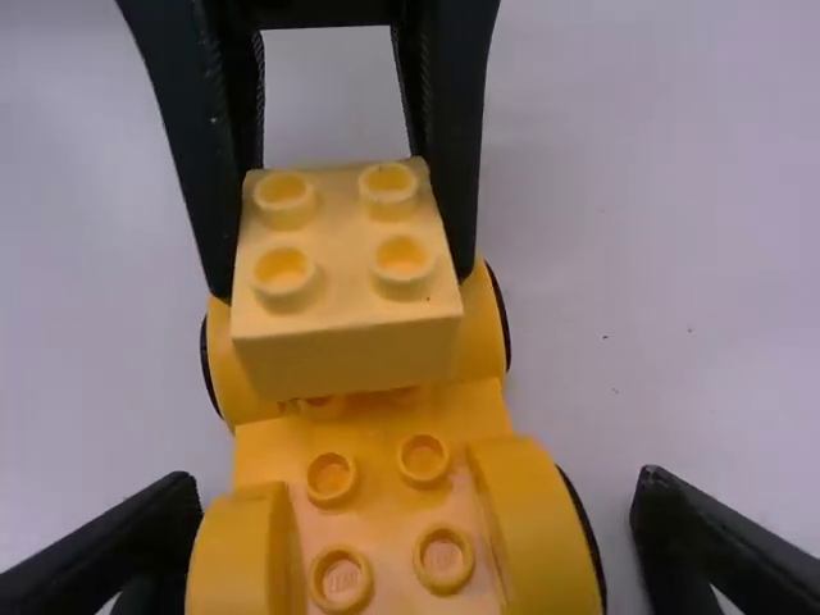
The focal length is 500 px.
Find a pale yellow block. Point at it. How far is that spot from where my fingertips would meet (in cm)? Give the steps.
Where the fingertips would meet: pixel (415, 497), depth ≈ 9.5 cm
Pale yellow block: pixel (347, 263), depth ≈ 7.6 cm
Forward = object depth - fingertip depth = 7.6 - 9.5 = -1.9 cm
Right of the fingertips ≈ -1.0 cm
Down from the fingertips ≈ -4.2 cm
Straight-line distance = √(forward² + right² + down²) = √((-1.9)² + (-1.0)² + (-4.2)²) = 4.7 cm
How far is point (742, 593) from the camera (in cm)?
6.4
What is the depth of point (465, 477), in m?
0.085
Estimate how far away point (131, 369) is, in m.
0.129
